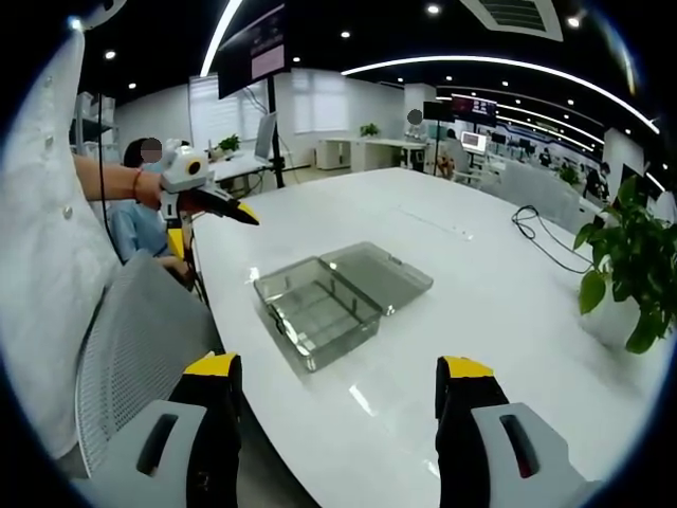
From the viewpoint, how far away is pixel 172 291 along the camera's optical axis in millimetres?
261

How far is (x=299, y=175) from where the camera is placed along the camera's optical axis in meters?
4.415

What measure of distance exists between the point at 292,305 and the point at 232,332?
104mm

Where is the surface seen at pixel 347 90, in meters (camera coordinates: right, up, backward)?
(0.223, 4.452, -4.682)

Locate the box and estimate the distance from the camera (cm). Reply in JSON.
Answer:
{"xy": [317, 307], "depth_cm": 33.5}

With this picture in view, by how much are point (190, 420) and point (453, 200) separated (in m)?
0.927

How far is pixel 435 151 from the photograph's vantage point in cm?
331.7

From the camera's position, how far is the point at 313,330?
298mm

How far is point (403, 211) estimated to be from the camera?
2.194 ft

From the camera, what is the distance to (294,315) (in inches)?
12.64

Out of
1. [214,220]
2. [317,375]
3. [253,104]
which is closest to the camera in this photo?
[317,375]

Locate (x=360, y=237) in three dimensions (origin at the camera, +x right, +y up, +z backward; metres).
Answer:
(0.050, 0.052, -0.525)

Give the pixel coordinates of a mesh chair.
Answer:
[138, 349]

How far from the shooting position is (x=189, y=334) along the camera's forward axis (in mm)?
247

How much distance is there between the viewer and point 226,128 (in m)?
3.883

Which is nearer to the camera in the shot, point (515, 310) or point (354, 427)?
point (354, 427)

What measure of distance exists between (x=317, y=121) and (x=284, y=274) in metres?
5.549

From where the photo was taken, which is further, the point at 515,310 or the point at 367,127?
the point at 367,127

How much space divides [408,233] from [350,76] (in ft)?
20.422
